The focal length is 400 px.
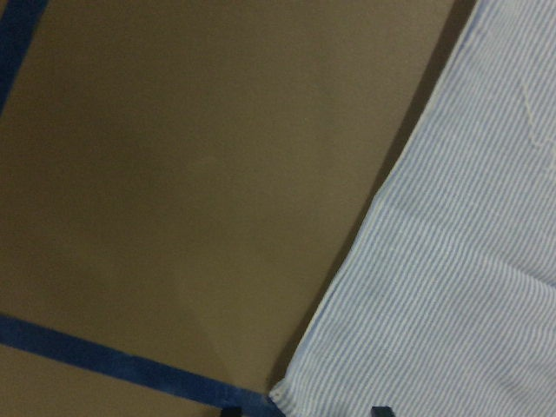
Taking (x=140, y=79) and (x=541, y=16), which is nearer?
(x=140, y=79)

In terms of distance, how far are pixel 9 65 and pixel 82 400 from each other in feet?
0.37

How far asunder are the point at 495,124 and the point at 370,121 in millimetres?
51

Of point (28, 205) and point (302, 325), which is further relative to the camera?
point (302, 325)

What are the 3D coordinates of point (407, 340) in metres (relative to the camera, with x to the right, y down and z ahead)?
(0.052, 0.052, 0.161)

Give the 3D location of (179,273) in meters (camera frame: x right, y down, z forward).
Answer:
(-0.035, 0.022, 0.141)

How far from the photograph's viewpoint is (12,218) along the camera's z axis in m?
0.13

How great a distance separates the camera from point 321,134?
144mm

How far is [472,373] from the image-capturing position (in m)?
0.17

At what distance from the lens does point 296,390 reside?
0.15 metres

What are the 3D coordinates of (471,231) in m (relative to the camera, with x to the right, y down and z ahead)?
(0.077, 0.008, 0.161)

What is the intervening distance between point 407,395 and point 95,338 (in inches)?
4.82

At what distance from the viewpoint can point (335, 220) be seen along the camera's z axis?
150mm

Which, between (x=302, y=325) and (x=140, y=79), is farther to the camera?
(x=302, y=325)

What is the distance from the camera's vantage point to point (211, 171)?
13.9 cm

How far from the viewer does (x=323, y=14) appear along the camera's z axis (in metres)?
0.14

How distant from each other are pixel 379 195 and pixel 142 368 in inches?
4.16

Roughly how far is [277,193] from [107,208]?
0.189 ft

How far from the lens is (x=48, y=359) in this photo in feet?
0.45

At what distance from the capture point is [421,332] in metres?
0.16

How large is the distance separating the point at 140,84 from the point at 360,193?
8.5cm
